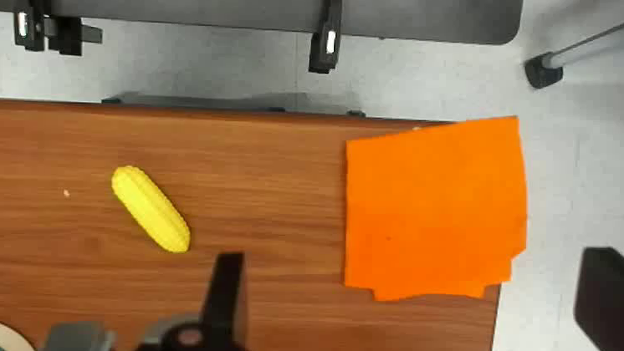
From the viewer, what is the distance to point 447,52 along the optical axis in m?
1.259

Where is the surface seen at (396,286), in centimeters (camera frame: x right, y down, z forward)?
(7.9, 10.3, 56.6)

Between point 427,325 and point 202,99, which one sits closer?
point 427,325

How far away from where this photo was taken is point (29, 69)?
1.210 m

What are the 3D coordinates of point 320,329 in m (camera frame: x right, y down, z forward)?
(0.008, 0.148, 0.580)

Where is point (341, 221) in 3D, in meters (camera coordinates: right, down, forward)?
(0.027, 0.042, 0.561)

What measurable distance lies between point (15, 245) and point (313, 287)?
27.5 centimetres

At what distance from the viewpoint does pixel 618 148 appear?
1323 millimetres

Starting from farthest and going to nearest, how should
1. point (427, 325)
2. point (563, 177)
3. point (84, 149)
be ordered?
point (563, 177) > point (427, 325) > point (84, 149)

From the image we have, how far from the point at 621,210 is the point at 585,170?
0.125 meters

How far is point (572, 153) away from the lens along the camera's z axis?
1.318 meters

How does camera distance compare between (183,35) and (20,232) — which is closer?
(20,232)

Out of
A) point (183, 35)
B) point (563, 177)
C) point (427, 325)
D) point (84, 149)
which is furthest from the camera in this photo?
point (563, 177)

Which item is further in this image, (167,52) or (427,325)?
(167,52)

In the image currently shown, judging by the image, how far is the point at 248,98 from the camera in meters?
1.249

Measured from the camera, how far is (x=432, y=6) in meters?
0.565

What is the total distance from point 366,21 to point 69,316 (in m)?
0.387

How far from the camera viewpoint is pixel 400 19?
56.5 cm

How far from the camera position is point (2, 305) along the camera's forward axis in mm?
563

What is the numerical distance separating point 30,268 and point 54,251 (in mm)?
29

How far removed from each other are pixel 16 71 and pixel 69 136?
2.564 feet

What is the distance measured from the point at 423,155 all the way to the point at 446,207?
0.053m

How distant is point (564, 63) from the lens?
1.172 meters
